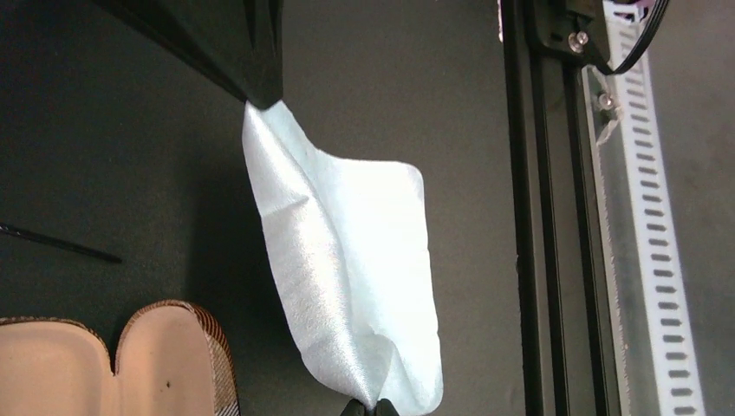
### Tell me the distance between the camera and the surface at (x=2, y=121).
0.167 metres

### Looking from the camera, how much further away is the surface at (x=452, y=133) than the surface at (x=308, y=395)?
0.061 metres

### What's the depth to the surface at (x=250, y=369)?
0.174 metres

